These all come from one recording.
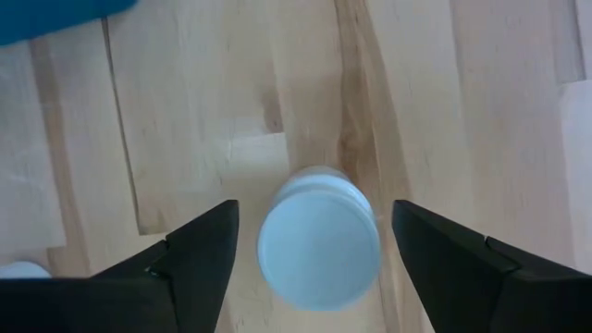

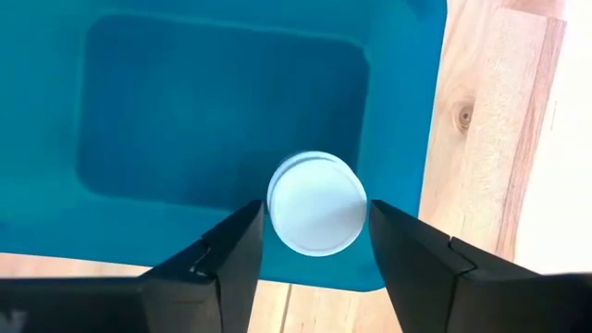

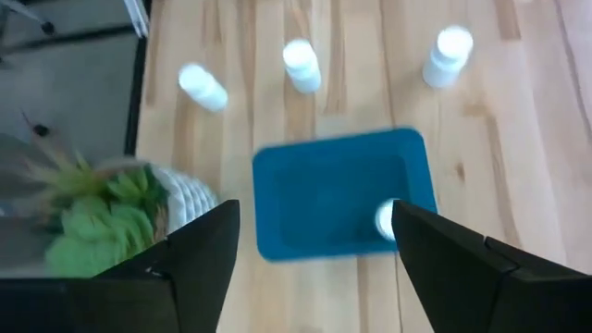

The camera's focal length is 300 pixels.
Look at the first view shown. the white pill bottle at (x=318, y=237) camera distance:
8.4cm
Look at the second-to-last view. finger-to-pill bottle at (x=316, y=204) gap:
0.9cm
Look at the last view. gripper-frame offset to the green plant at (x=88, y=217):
Left by 18.8cm, down by 7.8cm and forward by 12.8cm
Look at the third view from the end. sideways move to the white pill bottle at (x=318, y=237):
Left by 0.4cm
